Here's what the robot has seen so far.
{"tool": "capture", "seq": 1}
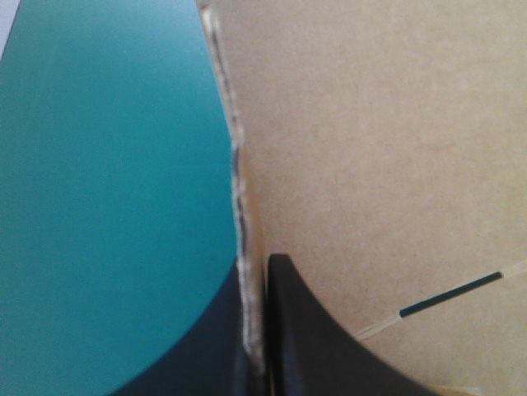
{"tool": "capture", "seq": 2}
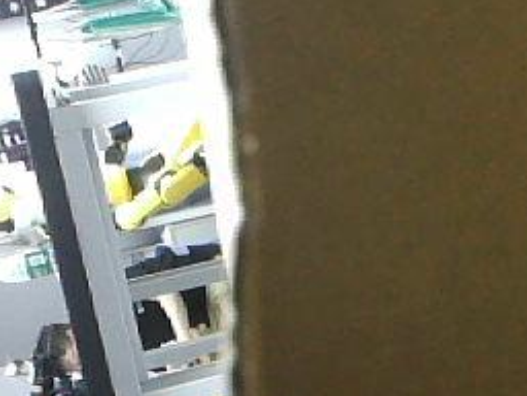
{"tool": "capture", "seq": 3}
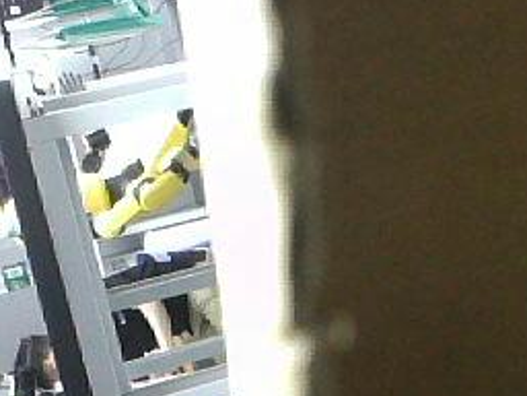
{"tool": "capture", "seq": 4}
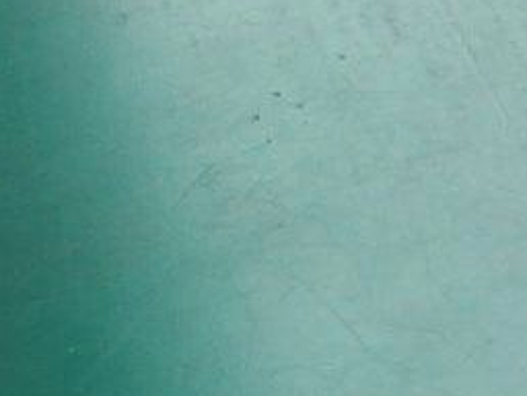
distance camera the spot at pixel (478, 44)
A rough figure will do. Roughly 39 centimeters from the viewpoint.
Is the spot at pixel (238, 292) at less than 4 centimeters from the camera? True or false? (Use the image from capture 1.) False.
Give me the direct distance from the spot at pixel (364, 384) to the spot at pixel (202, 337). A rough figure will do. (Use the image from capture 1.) About 3 centimeters apart.
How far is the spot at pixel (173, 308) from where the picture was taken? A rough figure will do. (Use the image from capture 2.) About 342 centimeters from the camera.
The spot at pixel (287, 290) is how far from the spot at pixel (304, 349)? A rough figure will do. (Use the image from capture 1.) approx 2 centimeters
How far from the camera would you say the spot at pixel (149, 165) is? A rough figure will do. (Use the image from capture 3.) 337 centimeters.
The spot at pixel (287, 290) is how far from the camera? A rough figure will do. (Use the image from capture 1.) The spot at pixel (287, 290) sits about 9 centimeters away.
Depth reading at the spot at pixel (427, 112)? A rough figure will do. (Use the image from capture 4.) Around 37 centimeters.
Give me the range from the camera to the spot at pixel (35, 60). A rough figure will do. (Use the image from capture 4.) Roughly 41 centimeters from the viewpoint.
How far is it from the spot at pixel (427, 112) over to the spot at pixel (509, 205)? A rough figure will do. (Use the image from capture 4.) Roughly 5 centimeters.
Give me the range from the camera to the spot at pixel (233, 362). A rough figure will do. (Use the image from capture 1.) 7 centimeters from the camera.
